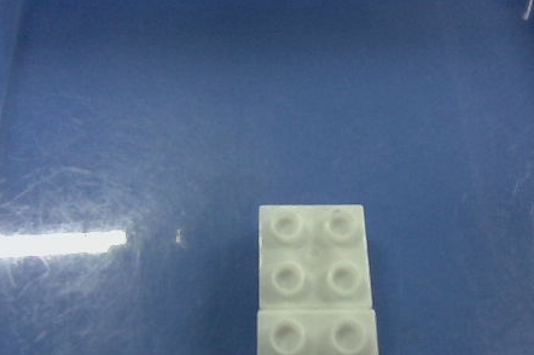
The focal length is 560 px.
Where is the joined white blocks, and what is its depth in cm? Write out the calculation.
Position in the image: (315, 265)
Opposite edges: (257, 322), (375, 320)
Apparent span = √((375 − 257)² + (322 − 320)²) = 118 px
True span ≈ 3.1 cm
Depth = focal length × true span / apparent span = 560 × 3.1 / 118 = 14.7 cm
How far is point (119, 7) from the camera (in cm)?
22.9
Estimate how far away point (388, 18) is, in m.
0.23
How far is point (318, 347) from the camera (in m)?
0.14
